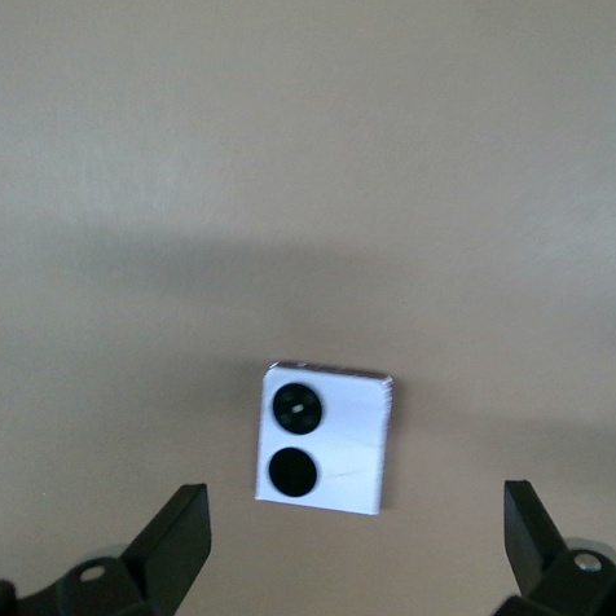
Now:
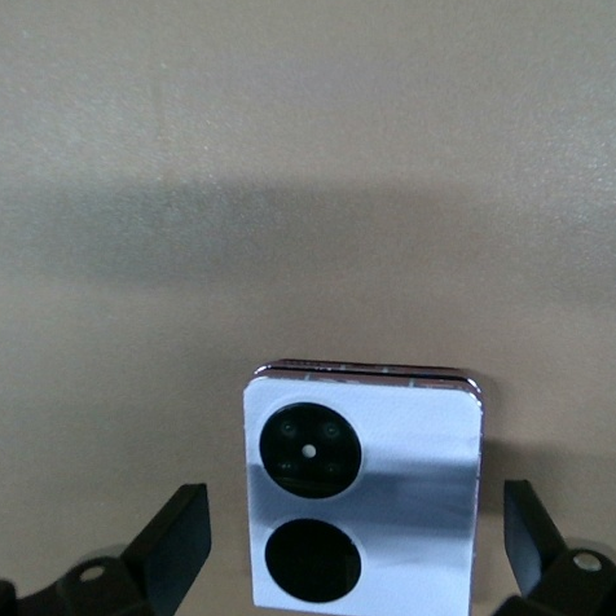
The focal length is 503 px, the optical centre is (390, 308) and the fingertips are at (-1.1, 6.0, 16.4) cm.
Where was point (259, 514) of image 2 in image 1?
[266, 444]
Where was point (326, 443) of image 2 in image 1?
[307, 405]
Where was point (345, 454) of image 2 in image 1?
[315, 412]
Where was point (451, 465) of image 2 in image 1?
[370, 420]
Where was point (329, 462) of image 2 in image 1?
[306, 416]
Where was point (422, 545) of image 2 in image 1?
[352, 465]
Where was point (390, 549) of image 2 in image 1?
[335, 466]
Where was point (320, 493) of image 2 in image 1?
[300, 432]
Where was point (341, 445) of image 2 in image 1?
[314, 407]
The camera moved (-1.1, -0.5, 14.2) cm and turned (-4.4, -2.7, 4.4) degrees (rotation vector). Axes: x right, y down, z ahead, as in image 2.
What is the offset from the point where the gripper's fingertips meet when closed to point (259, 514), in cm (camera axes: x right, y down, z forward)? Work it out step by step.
Same point in image 1: (266, 444)
Lens distortion: small
Corrected for the turn = (266, 444) rotated by (4.4, 2.7, -4.4) degrees = (302, 410)
Parallax in y = 410 - 514 = -104 px
Pixels from centre = 410 - 308 = 102 px
Depth = (focal length × move down - pixels from centre × move ahead) / parallax = (503 × (-0.5) - 102 × 14.2) / (-104) = (-251.5 - 1448.4) / (-104) = -1699.9 / (-104) = 16.3 cm
Right of the camera = (x - centre x) × depth / focal length = (259 - 390) × 16.3 / 503 = -4.2 cm
Down from the camera = (y - centre y) × depth / focal length = (514 - 308) × 16.3 / 503 = 6.7 cm
Offset = (right, down, depth) - fingertips = (-4.2, 6.7, 16.3) - (-1.1, 6.0, 16.4) = (-3.1, 0.7, -0.1) cm
Between the fingers? maybe
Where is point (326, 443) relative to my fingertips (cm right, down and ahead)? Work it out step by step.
Same point in image 1: (307, 405)
Lens distortion: small
Corrected for the turn = (307, 405) rotated by (4.4, 2.7, -4.4) degrees = (338, 370)
Parallax in y = 370 - 443 = -73 px
Pixels from centre = 370 - 308 = 62 px
Depth = (focal length × move down - pixels from centre × move ahead) / parallax = (503 × (-0.5) - 62 × 14.2) / (-73) = (-251.5 - 880.4) / (-73) = -1131.9 / (-73) = 15.5 cm
Right of the camera = (x - centre x) × depth / focal length = (326 - 390) × 15.5 / 503 = -2.0 cm
Down from the camera = (y - centre y) × depth / focal length = (443 - 308) × 15.5 / 503 = 4.2 cm
Offset = (right, down, depth) - fingertips = (-2.0, 4.2, 15.5) - (-1.1, 6.0, 16.4) = (-0.9, -1.8, -0.9) cm
Between the fingers? no
